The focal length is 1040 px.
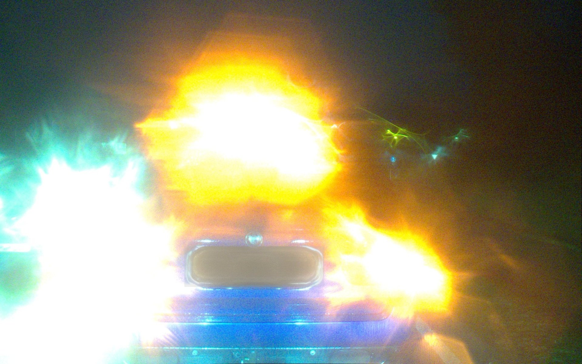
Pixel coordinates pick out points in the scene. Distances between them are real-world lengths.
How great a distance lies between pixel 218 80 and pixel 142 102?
16.7 inches

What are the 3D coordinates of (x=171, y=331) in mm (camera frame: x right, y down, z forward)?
(-590, 766, 5219)

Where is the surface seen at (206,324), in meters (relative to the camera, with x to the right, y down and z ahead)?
(-0.42, 0.73, 5.24)

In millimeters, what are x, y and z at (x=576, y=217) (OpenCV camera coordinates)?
(6805, 930, 24546)

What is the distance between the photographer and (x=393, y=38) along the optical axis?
5290 mm

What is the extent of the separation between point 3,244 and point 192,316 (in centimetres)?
1033

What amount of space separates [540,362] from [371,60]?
3117mm

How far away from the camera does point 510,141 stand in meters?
37.1

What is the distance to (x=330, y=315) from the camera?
17.2ft

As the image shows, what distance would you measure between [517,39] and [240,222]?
33.9 meters

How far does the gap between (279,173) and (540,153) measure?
30.1 meters

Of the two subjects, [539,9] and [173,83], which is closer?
[173,83]

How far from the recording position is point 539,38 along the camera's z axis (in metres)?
34.4

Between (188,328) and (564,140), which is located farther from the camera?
(564,140)

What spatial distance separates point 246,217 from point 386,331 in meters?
0.92

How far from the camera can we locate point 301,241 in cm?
527

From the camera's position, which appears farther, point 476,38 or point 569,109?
point 476,38

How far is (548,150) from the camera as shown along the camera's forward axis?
32478 millimetres

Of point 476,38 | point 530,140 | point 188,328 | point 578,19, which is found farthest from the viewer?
point 476,38

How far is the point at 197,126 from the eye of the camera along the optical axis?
5487mm

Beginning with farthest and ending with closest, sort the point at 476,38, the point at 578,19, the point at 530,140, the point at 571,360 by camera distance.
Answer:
the point at 476,38 → the point at 530,140 → the point at 578,19 → the point at 571,360

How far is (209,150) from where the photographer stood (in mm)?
5325

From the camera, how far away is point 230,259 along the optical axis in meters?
5.28
